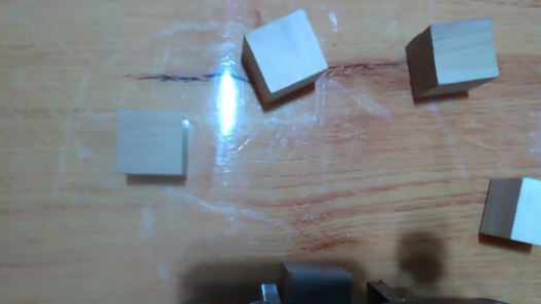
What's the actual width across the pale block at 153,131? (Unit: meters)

0.031

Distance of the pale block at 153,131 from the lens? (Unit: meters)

0.210

